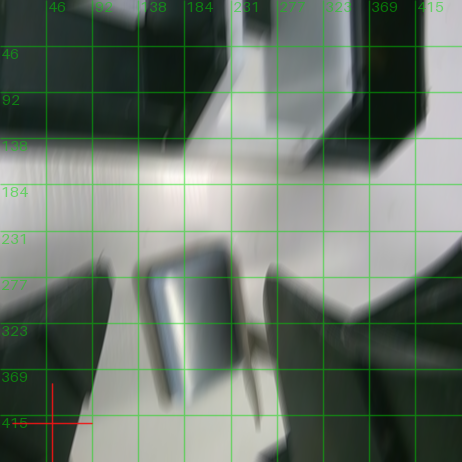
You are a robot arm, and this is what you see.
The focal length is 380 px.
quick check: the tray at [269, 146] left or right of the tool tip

right

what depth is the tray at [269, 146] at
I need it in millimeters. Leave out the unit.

286

